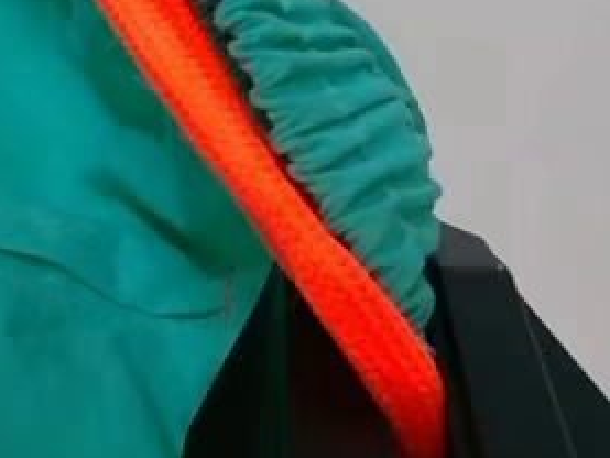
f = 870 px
The depth of the orange drawstring at (172, 29) is 6.9 cm.
The estimated depth of pixel (514, 379) from the camera is 6.5 cm.
Pixel (595, 16) is more remote from the camera than pixel (234, 432) by 21.8 cm.
